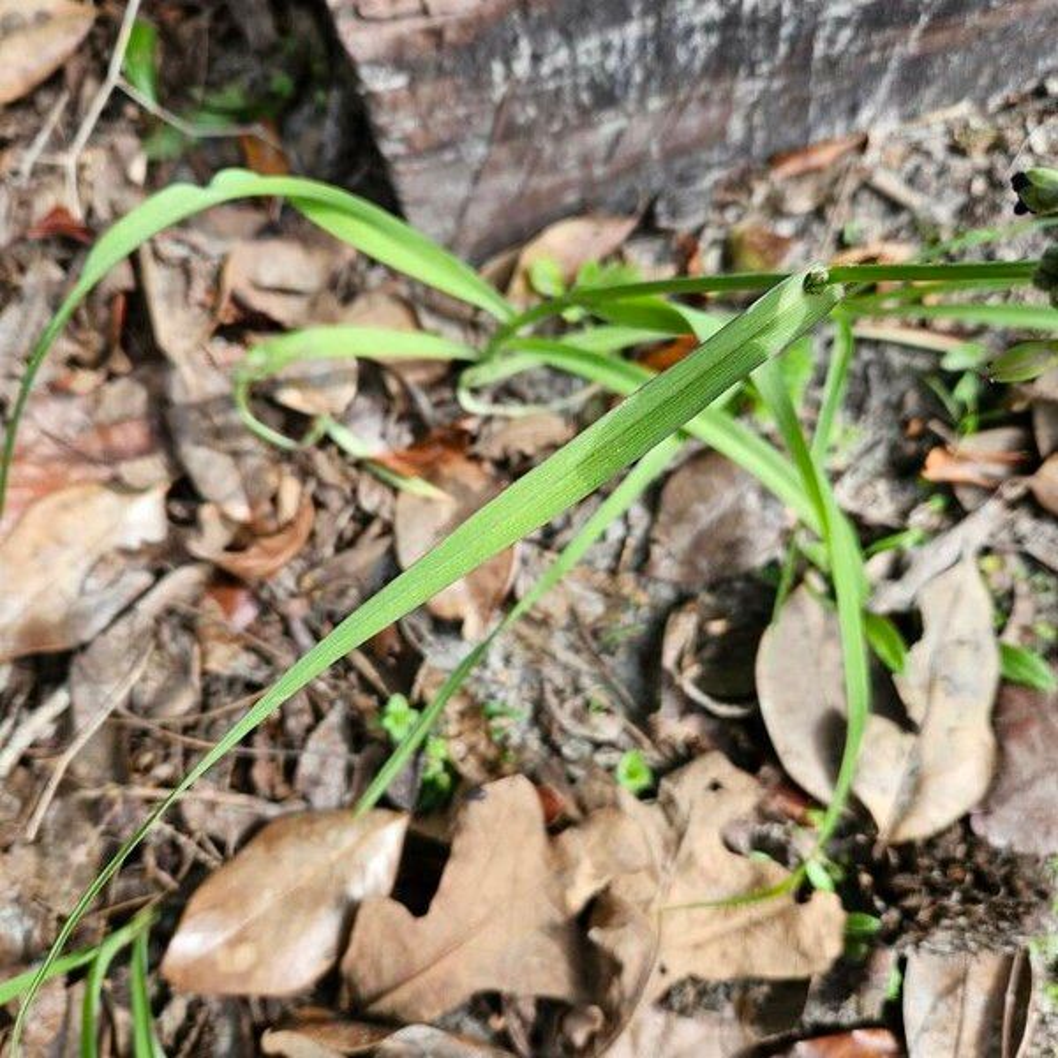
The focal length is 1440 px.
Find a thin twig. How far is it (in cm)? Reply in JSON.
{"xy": [83, 739], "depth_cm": 39.6}
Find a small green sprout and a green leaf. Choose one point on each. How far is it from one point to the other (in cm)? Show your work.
Small green sprout: at (436, 774), depth ~ 39.3 cm
Green leaf: at (841, 581), depth ~ 35.8 cm
Offset across the image ~ 11.6 cm
Depth offset = 39.3 - 35.8 = 3.5 cm
Distance = sqrt(offset across the image**2 + depth offset**2) = sqrt(11.6**2 + 3.5**2) = 12.1 cm
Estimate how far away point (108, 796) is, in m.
0.391
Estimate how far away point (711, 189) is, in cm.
44.1
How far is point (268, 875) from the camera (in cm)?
37.7
